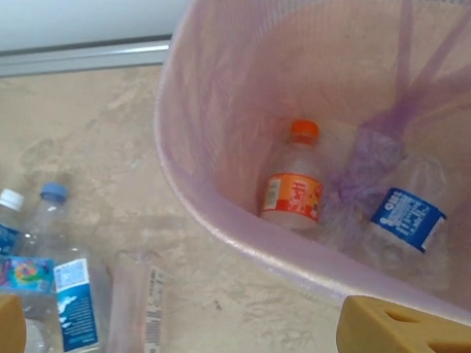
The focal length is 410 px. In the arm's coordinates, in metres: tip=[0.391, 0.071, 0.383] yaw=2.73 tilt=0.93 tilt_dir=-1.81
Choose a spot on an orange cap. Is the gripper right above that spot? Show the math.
Orange cap: pixel (304, 130)
Going straight down, the gripper lands at: (262, 349)
Error right in the picture ~ 0.068 m
Error up in the picture ~ 0.223 m
Picture right, in the arm's axes = (cos(yaw), sin(yaw)) = (cos(2.73), sin(2.73)) = (-0.916, 0.400)
Picture up, in the arm's axes = (-sin(yaw), cos(yaw)) = (-0.400, -0.916)
Move = error right * picture right + error up * picture up = 0.068 * (-0.916, 0.400) + 0.223 * (-0.400, -0.916) = (-0.151, -0.177) m
Target = tip + move = (0.391, 0.071) + (-0.151, -0.177) = (0.240, -0.106) m
Distance to move = sqrt((-0.151)**2 + (-0.177)**2) = 0.233 m
Lined up (within 0.02 m)? 0.233 >= 0.02, so no
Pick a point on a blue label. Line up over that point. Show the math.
Blue label: pixel (406, 220)
Going straight down, the gripper lands at: (262, 349)
Error right in the picture ~ 0.143 m
Error up in the picture ~ 0.106 m
Picture right, in the arm's axes = (cos(yaw), sin(yaw)) = (cos(2.73), sin(2.73)) = (-0.916, 0.400)
Picture up, in the arm's axes = (-sin(yaw), cos(yaw)) = (-0.400, -0.916)
Move = error right * picture right + error up * picture up = 0.143 * (-0.916, 0.400) + 0.106 * (-0.400, -0.916) = (-0.173, -0.040) m
Target = tip + move = (0.391, 0.071) + (-0.173, -0.040) = (0.218, 0.031) m
Distance to move = sqrt((-0.173)**2 + (-0.040)**2) = 0.178 m
Already lined up (within 0.02 m)? 0.178 >= 0.02, so no
